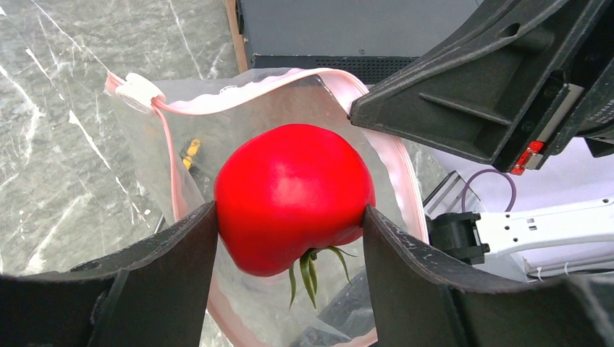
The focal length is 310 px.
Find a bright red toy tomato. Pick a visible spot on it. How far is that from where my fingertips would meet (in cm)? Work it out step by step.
Where the fingertips would meet: at (293, 212), depth ≈ 14.9 cm
Bright red toy tomato: at (293, 195), depth ≈ 12.7 cm
Forward = object depth - fingertip depth = 12.7 - 14.9 = -2.2 cm
Right of the fingertips ≈ 0.1 cm
Down from the fingertips ≈ -0.9 cm
Straight-line distance = √(forward² + right² + down²) = √((-2.2)² + 0.1² + (-0.9)²) = 2.4 cm
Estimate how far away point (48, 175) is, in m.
0.376
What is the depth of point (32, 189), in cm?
36.2
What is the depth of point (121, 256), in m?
0.084
